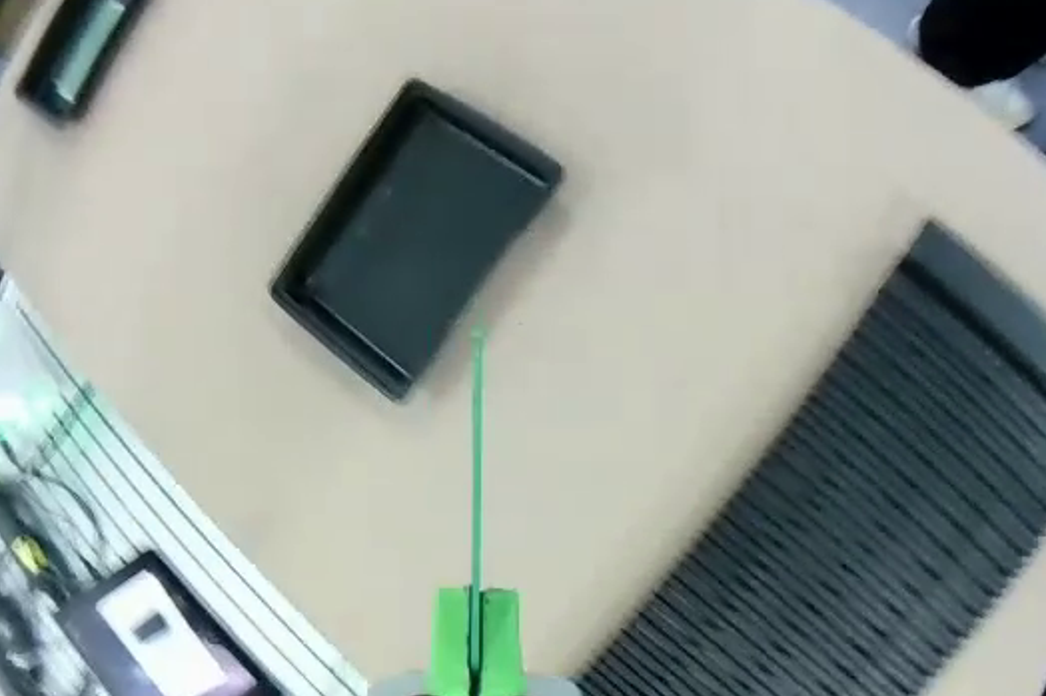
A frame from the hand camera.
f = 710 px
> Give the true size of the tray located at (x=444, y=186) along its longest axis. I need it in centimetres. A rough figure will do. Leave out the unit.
19
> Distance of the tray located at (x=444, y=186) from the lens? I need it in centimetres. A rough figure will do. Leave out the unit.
48
